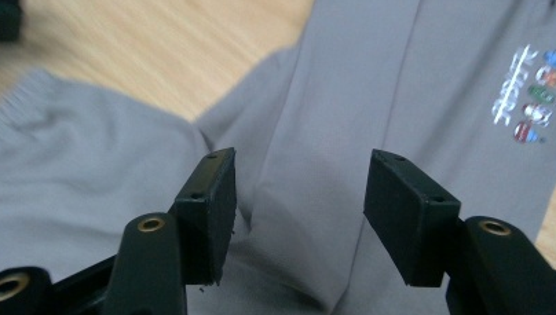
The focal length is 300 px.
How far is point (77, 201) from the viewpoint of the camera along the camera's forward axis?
164mm

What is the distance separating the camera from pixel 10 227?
154mm

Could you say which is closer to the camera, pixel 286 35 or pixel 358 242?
pixel 358 242

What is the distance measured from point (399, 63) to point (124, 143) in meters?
0.213

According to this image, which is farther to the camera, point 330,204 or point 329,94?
point 329,94

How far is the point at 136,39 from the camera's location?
23.4cm

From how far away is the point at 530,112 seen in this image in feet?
0.741

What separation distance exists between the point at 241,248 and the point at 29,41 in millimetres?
228

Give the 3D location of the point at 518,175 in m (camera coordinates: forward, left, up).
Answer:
(0.196, -0.156, -0.012)

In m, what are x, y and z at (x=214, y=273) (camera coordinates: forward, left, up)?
(0.075, 0.016, -0.029)

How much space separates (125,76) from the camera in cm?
21.3

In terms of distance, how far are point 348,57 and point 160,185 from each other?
173mm

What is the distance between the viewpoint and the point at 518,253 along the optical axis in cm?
5.9

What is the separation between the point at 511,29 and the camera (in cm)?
27.7

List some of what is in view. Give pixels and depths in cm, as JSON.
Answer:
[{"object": "fabric", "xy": [311, 174], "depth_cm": 18.7}, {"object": "small coloured logo", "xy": [527, 98], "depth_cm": 23.3}]

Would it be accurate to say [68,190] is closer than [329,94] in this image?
Yes

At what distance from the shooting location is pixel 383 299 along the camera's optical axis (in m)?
0.155

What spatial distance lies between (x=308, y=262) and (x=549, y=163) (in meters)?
0.179
